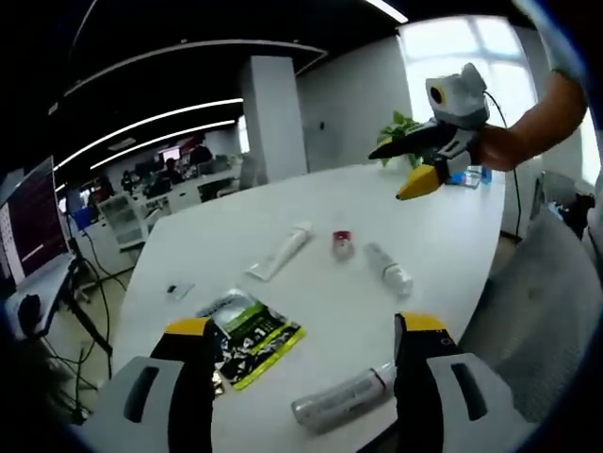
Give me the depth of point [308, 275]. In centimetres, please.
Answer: 33.8 centimetres
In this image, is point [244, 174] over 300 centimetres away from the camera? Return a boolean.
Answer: False
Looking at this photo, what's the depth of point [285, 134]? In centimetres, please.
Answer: 282.7 centimetres
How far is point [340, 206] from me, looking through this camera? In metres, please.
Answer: 0.652 metres
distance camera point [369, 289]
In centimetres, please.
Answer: 28.2 centimetres
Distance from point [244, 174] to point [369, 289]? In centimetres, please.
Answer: 213.6 centimetres
